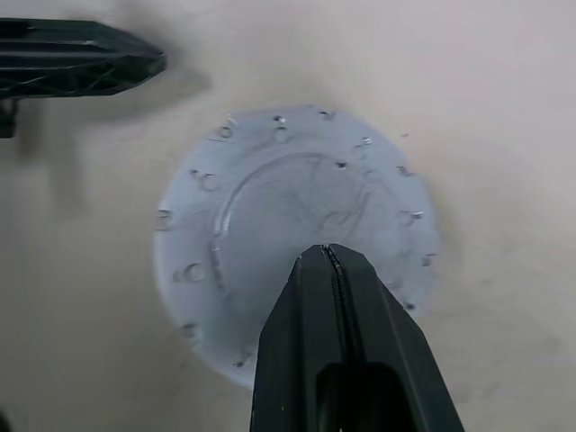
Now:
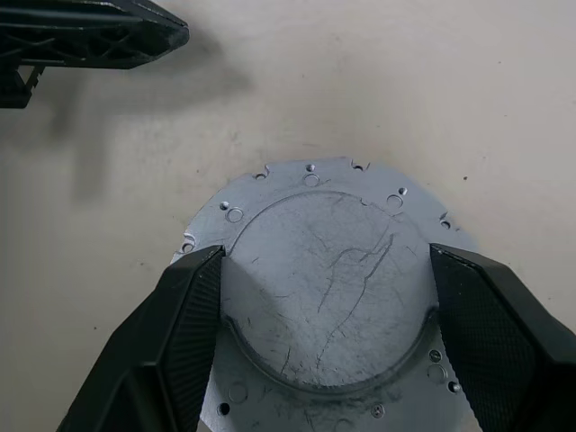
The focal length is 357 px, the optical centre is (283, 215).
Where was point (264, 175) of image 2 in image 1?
moved
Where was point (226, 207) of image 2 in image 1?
moved
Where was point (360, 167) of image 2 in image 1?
moved
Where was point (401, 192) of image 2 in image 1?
moved
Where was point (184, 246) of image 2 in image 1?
moved
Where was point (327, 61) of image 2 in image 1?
[280, 39]
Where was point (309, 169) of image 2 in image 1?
moved
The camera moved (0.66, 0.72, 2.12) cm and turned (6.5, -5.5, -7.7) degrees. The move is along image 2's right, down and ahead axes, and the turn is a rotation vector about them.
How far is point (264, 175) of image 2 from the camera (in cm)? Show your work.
Match in image 1: it moved, so can't triangulate
Depth ≈ 11.3 cm
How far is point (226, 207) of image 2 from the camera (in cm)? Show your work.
Match in image 1: it moved, so can't triangulate
Depth ≈ 10.8 cm
